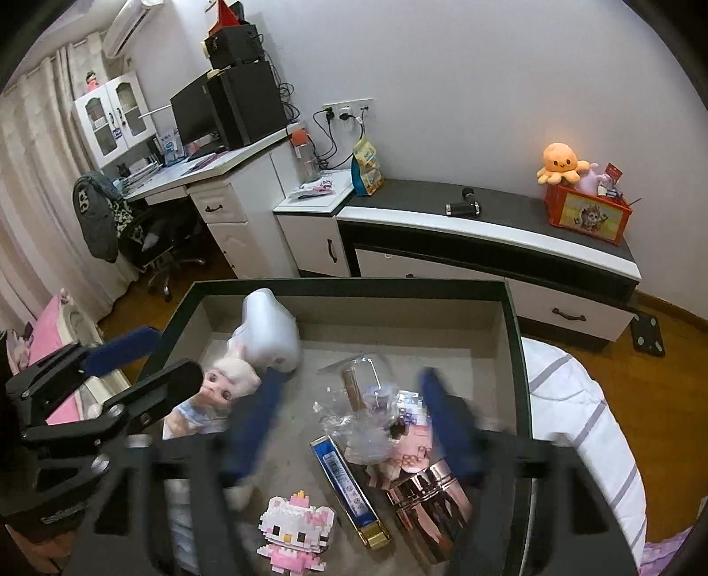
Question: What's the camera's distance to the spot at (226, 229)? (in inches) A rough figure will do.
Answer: 43 inches

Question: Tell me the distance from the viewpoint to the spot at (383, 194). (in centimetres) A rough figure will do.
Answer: 105 centimetres

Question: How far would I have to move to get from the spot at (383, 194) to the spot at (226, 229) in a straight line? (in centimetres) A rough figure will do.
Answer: 69 centimetres

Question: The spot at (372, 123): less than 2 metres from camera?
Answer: yes

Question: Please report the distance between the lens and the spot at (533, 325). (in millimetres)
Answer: 889 millimetres

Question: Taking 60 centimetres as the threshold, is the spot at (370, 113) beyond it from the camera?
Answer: yes

